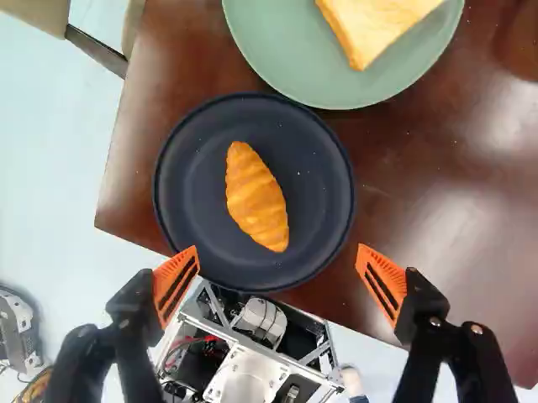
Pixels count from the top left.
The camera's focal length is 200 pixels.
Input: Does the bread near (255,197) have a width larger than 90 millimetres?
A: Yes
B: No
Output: B
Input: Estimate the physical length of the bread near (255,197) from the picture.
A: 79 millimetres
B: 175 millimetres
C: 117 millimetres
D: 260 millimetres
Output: C
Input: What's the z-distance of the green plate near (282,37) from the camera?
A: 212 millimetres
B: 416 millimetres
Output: A
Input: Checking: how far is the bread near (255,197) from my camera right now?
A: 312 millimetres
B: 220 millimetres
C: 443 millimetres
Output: B
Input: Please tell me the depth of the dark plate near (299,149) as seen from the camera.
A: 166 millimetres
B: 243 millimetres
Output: B
